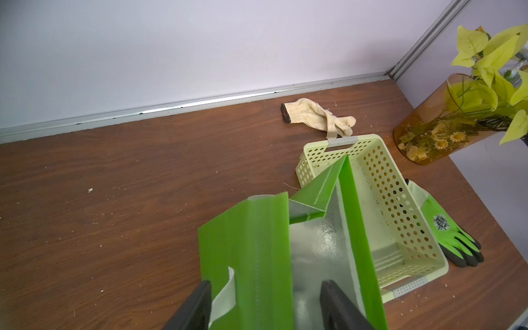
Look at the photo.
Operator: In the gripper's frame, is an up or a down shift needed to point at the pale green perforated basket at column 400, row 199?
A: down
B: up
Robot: A
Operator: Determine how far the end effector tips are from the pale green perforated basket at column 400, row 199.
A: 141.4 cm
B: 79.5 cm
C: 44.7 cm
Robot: C
